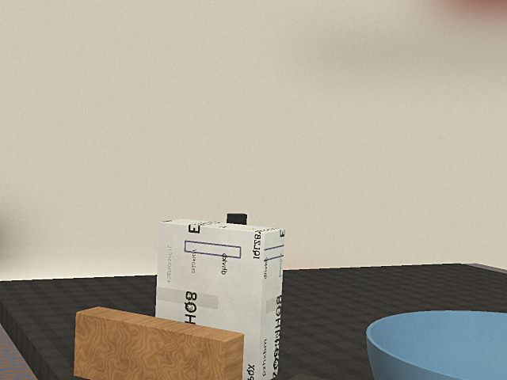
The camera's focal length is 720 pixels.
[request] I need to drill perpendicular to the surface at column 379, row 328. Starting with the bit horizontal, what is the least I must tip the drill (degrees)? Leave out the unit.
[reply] 7
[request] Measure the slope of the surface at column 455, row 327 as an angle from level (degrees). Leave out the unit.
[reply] 79
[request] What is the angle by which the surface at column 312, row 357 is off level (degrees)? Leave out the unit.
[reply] 0
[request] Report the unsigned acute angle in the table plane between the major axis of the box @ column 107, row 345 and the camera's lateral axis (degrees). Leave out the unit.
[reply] 29
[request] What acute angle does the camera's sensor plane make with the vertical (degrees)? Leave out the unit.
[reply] 3
